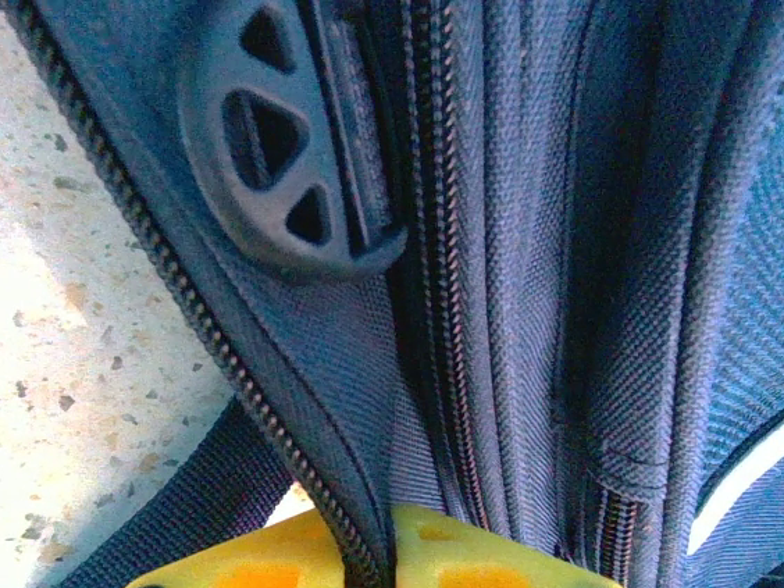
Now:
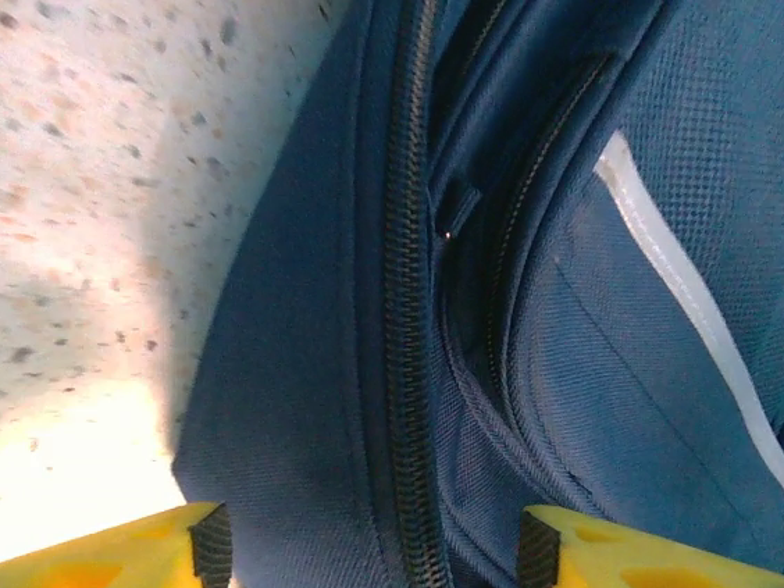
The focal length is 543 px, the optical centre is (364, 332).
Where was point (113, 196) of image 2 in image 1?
[22, 199]
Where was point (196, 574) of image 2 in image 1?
on the gripper
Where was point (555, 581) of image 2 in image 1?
on the gripper
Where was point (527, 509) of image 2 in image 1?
on the gripper
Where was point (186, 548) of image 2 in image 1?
on the gripper
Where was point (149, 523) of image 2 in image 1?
on the gripper
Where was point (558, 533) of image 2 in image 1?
on the gripper
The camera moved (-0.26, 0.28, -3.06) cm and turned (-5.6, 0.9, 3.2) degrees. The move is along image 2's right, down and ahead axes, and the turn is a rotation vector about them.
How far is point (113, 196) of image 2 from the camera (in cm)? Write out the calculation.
In image 1: (22, 199)
Lens distortion: small
Without the rotation = (22, 199) rotated by (5.6, -0.9, -3.2) degrees = (-9, 160)
Shift in x = -9 - 113 = -122 px
Pixels from centre = -9 - 364 = -373 px
Depth = (focal length * move right - pixels from centre * move ahead) / shift = (543 * (-0.26) - (-373) * (-3.06)) / (-122) = (-141.18 - 1141.38) / (-122) = -1282.56 / (-122) = 10.5 cm
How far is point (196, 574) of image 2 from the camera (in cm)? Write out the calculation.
In image 1: it moves with the camera, so can't triangulate
Depth ~ 7.7 cm
